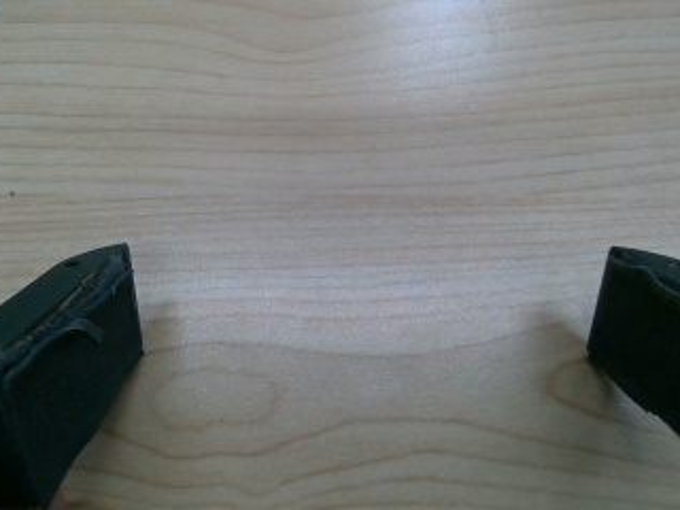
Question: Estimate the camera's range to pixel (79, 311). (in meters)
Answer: The camera is 0.067 meters from pixel (79, 311).

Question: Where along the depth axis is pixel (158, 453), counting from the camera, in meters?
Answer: It's 0.087 meters away.

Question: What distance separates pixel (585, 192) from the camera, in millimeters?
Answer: I'd estimate 114 millimeters.

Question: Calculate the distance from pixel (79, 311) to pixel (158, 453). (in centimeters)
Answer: It's about 3.7 centimeters.

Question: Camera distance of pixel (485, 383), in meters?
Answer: The depth is 0.095 meters.

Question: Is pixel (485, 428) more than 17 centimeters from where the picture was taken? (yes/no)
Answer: No.

